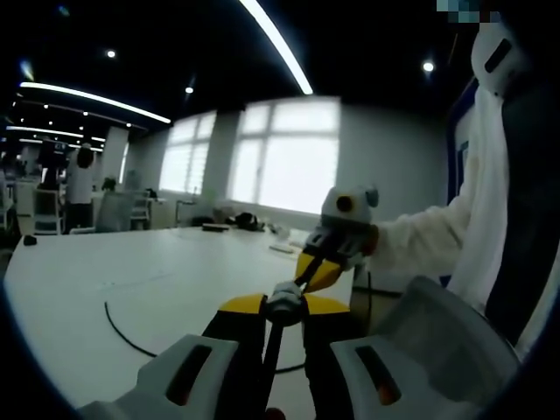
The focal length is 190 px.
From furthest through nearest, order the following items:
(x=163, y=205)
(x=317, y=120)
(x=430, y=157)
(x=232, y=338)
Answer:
(x=163, y=205)
(x=317, y=120)
(x=430, y=157)
(x=232, y=338)

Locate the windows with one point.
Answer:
(280, 157)

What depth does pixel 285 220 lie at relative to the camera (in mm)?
2585

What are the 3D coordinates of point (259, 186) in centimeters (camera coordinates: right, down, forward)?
(-34.1, -36.3, 271.1)

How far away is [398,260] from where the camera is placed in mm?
286

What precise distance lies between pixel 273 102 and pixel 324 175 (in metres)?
1.469

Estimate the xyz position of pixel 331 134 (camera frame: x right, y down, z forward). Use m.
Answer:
(0.669, -1.058, 2.326)

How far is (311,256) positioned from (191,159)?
3608 mm

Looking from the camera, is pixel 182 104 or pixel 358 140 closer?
pixel 358 140

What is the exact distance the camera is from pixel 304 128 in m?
2.455

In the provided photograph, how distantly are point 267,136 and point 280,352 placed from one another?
108.34 inches

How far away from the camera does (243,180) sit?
2800mm

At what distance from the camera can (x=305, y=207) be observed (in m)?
2.491

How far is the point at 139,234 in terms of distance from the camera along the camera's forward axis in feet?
2.742

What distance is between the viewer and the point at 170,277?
0.511 m

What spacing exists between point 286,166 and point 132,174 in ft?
15.016

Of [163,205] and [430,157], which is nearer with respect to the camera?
[430,157]

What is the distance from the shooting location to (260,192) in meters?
2.716
